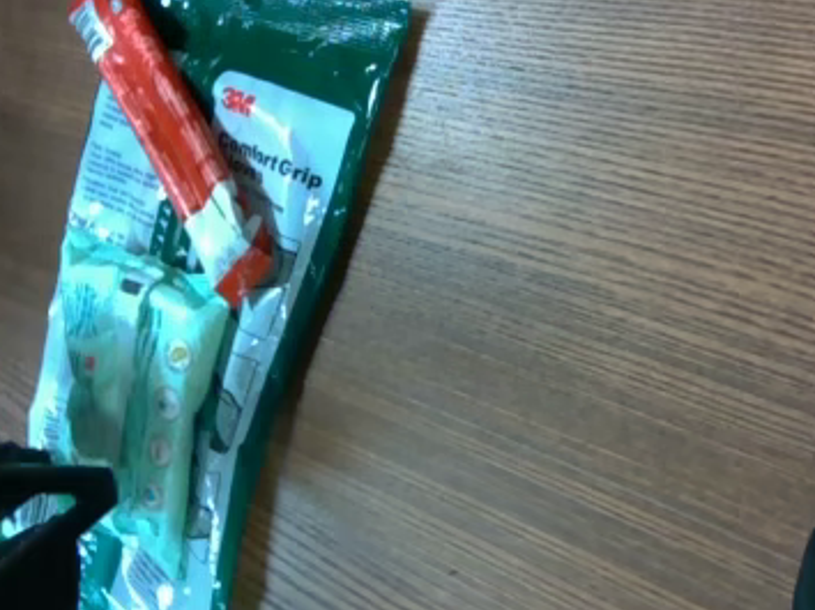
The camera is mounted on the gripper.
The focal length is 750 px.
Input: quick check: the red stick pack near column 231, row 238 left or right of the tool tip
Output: left
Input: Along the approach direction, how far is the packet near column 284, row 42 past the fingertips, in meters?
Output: 0.203 meters
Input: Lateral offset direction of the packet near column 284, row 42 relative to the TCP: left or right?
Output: left
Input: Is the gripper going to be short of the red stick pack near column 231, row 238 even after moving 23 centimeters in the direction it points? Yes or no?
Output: no
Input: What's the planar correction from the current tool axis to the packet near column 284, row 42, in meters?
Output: left 0.055 meters and up 0.042 meters
